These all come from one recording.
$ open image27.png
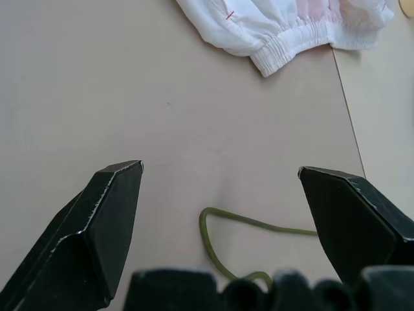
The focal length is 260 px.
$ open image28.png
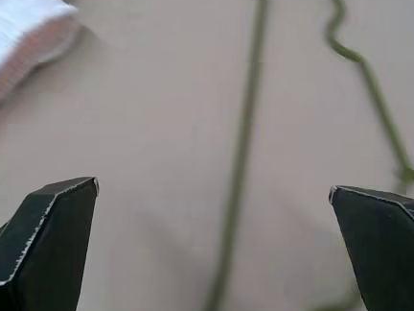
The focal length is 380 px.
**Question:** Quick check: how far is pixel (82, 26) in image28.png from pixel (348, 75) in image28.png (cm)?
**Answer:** 15.5 centimetres

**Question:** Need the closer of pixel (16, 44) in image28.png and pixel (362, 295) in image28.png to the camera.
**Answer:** pixel (362, 295) in image28.png

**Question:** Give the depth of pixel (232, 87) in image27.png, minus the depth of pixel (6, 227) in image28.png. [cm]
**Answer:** 14.8 centimetres

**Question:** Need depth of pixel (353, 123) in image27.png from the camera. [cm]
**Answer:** 30.4 centimetres

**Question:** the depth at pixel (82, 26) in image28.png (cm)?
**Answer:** 22.2 centimetres

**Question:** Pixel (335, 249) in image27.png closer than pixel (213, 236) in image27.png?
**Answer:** yep

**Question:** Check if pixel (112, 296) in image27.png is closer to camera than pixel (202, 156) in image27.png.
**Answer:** yep

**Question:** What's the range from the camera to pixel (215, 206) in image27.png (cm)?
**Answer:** 17.9 centimetres

